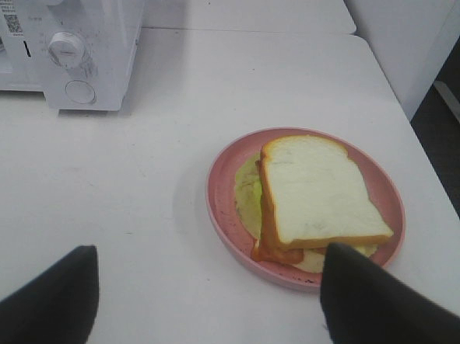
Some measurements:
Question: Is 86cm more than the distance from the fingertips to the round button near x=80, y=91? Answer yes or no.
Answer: yes

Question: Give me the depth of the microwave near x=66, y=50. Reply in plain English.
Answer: 42.8cm, roughly.

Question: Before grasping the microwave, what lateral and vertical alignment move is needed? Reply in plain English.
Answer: 15.0cm to the left and 4.3cm up should do it.

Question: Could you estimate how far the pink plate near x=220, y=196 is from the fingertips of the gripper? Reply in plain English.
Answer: 31.2cm in a straight line.

